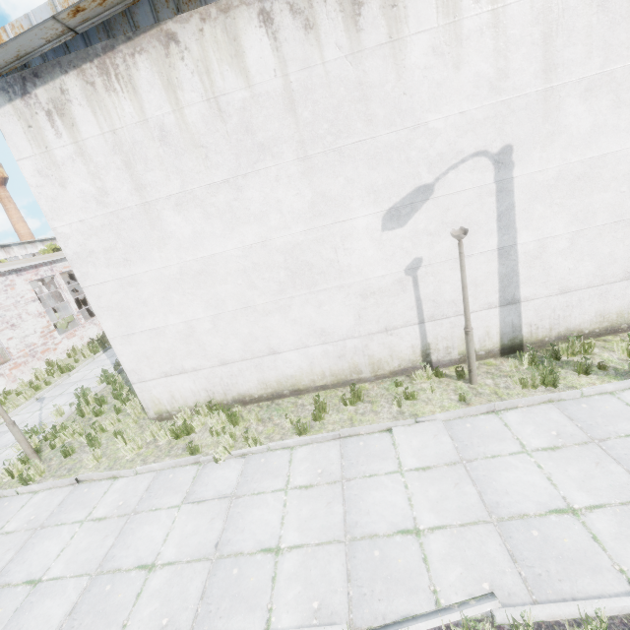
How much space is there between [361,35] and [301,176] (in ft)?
8.20

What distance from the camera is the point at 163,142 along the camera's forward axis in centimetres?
620

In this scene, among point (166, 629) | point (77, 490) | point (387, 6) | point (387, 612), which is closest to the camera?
point (387, 612)

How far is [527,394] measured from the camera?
20.3ft

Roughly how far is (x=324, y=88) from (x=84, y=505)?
30.8 ft

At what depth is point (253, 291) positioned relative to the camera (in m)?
7.20

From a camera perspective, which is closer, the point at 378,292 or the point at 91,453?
the point at 378,292

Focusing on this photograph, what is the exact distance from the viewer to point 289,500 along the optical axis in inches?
208

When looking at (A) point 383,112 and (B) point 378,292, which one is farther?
(B) point 378,292

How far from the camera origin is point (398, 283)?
23.0 feet

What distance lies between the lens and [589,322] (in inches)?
282

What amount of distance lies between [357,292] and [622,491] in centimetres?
513

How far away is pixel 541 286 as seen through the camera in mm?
6918

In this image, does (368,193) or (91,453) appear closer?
(368,193)

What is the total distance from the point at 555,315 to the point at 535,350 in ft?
3.02

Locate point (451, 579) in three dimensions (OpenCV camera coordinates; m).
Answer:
(1.61, 3.13, 3.72)

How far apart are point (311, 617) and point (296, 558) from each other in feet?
2.36

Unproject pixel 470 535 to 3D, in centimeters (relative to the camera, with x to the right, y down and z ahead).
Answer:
(202, 288, 411)

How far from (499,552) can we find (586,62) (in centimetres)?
792

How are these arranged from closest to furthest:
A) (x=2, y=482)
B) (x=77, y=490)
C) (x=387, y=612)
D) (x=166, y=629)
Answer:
(x=387, y=612) < (x=166, y=629) < (x=77, y=490) < (x=2, y=482)

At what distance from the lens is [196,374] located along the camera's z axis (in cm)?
802

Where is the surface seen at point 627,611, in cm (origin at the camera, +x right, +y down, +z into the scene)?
(307, 291, 309)

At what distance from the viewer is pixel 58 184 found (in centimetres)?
655
